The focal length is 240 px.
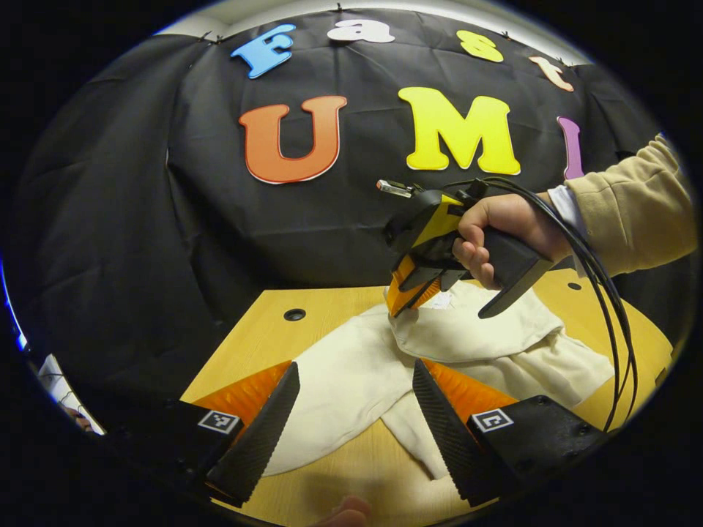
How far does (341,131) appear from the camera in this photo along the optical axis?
20.69 inches

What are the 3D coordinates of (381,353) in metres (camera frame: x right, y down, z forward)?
(0.049, 0.171, 0.366)

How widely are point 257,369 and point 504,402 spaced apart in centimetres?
40.2

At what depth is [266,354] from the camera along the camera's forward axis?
0.406 meters

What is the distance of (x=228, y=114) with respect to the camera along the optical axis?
1.713 ft

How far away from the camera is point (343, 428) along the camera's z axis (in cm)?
23.0

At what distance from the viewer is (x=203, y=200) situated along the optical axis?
0.603 meters

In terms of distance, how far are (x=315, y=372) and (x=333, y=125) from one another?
2.106ft

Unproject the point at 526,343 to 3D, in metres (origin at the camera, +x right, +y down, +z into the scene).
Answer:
(0.307, 0.159, 0.303)

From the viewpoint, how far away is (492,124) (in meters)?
0.449

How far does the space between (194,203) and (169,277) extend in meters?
0.285

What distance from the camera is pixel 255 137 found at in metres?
0.549

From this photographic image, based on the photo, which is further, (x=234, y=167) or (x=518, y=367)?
(x=234, y=167)

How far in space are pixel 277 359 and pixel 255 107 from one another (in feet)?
2.521

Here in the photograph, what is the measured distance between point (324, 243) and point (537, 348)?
57.5 cm

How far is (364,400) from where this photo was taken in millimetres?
272

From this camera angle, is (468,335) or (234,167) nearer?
(468,335)

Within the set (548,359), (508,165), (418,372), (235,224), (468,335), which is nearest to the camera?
(418,372)

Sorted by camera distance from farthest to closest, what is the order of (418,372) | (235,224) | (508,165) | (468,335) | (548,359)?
(235,224) → (508,165) → (468,335) → (548,359) → (418,372)

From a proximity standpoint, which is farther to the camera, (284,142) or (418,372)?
(284,142)

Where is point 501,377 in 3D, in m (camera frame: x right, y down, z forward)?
(0.228, 0.198, 0.264)

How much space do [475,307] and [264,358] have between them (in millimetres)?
463

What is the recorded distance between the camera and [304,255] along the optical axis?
651mm
